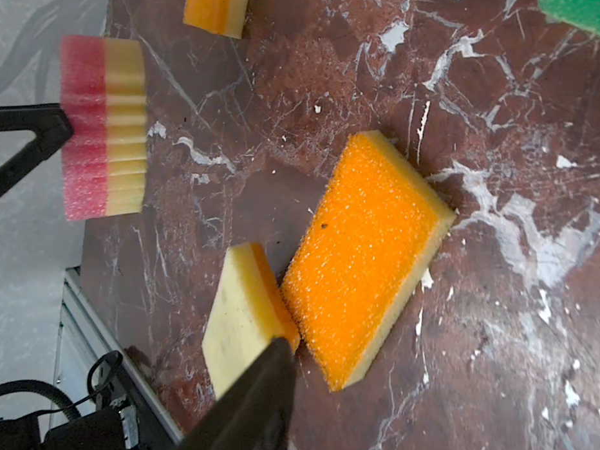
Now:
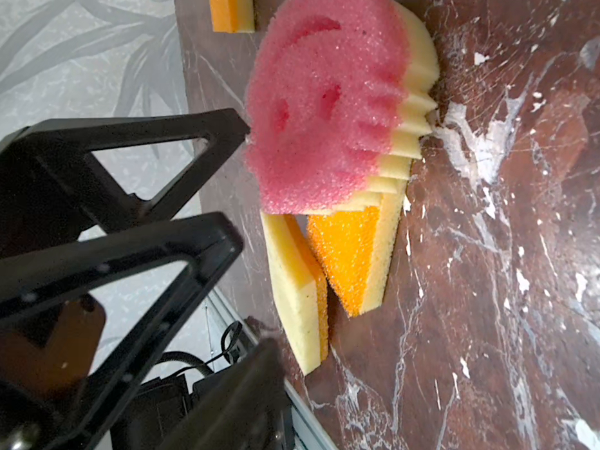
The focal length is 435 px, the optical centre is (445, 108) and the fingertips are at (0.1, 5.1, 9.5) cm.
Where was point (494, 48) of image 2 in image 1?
[585, 158]
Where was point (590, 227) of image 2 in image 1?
out of view
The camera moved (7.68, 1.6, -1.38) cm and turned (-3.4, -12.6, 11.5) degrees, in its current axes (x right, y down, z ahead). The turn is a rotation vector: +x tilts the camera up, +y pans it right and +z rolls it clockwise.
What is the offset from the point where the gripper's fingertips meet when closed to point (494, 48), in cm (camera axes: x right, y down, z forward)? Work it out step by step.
Match in image 1: (585, 158)
Lens distortion: small
Corrected for the turn = (585, 158) rotated by (3.4, 12.6, -11.5) degrees = (705, 94)
Parallax in x = 705 - 494 = 211 px
Pixels from centre = 705 - 445 = 260 px
Depth = (focal length × move right - pixels from centre × move ahead) / parallax = (435 × 7.68 - 260 × (-1.38)) / 211 = (3340.8 - (-358.8)) / 211 = 3699.6 / 211 = 17.5 cm
Right of the camera = (x - centre x) × depth / focal length = (494 - 445) × 17.5 / 435 = 2.0 cm
Down from the camera = (y - centre y) × depth / focal length = (48 - 108) × 17.5 / 435 = -2.4 cm
From the fingertips = (right, down, depth) - fingertips = (2.0, -2.4, 17.5) - (0.1, 5.1, 9.5) = (1.9, -7.5, 8.0) cm
Would the fingertips close on that exact spot? no
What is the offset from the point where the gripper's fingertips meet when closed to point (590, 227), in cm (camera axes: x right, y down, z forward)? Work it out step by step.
Match in image 1: out of view, so can't triangulate
Depth by eye ≈ 15.1 cm
Right of the camera ≈ 5.1 cm
Down from the camera ≈ 3.8 cm
From the fingertips = (right, down, depth) - fingertips = (5.1, 3.8, 15.1) - (0.1, 5.1, 9.5) = (5.0, -1.3, 5.6) cm
Would the fingertips close on that exact spot? no
